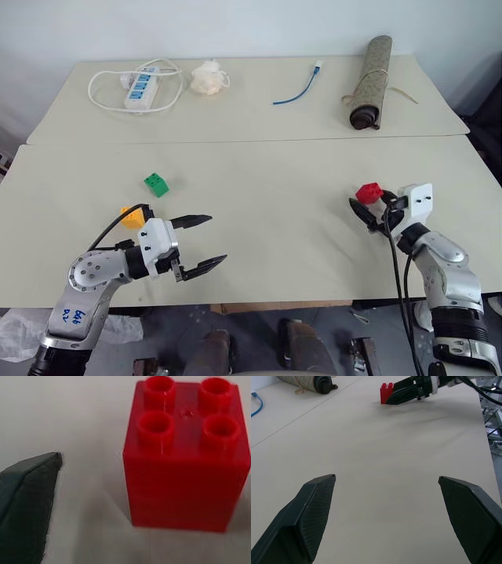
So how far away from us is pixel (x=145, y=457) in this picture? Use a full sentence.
From where the picture was taken, pixel (x=145, y=457) is about 7.9 centimetres away.

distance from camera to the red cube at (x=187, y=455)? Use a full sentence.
As far as I can tell, the red cube at (x=187, y=455) is 7.8 centimetres from the camera.

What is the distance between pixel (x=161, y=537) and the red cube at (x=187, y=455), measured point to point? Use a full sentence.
The red cube at (x=187, y=455) lies at a distance from pixel (x=161, y=537) of about 3.8 centimetres.

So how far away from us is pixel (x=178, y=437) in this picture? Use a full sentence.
From where the picture was taken, pixel (x=178, y=437) is about 8.2 centimetres away.

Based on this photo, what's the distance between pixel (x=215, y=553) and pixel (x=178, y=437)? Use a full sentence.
The estimated distance from pixel (x=178, y=437) to pixel (x=215, y=553) is 4.3 centimetres.

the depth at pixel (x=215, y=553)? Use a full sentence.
Pixel (x=215, y=553) is at a depth of 9.9 centimetres.

